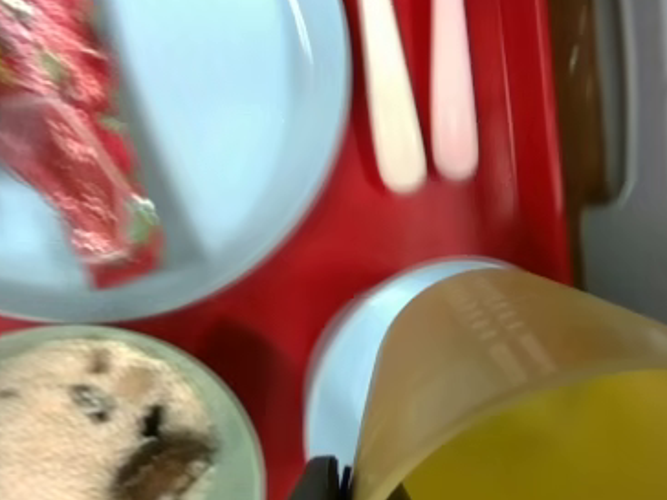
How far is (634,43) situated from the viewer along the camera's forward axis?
0.249 meters

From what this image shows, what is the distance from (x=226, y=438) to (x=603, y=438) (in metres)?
0.138

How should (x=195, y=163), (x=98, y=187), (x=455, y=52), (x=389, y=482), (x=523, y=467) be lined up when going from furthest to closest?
1. (x=455, y=52)
2. (x=195, y=163)
3. (x=98, y=187)
4. (x=523, y=467)
5. (x=389, y=482)

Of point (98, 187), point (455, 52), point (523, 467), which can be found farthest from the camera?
point (455, 52)

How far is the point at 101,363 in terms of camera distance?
21.3 cm

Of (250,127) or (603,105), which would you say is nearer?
(250,127)

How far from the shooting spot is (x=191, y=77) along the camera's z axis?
231mm

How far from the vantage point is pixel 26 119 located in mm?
206

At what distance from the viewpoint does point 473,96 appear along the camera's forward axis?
0.264m

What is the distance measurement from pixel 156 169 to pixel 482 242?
5.82 inches

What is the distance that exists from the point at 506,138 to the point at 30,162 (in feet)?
0.652

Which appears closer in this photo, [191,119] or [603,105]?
[191,119]

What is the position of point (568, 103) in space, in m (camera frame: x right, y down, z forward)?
(0.113, -0.070, 0.284)

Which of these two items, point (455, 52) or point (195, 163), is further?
point (455, 52)

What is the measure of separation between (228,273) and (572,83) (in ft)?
0.613

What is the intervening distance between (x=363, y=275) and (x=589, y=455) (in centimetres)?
14.3

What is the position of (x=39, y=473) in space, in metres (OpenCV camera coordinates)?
(-0.105, 0.080, 0.212)

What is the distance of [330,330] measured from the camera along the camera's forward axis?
0.838ft

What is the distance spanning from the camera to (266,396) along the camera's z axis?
0.248 metres

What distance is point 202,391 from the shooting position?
0.719ft

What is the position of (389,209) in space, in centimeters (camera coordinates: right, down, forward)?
(2.5, -1.7, 26.1)

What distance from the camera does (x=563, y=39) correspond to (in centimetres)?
28.0

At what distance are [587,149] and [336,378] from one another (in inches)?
6.94
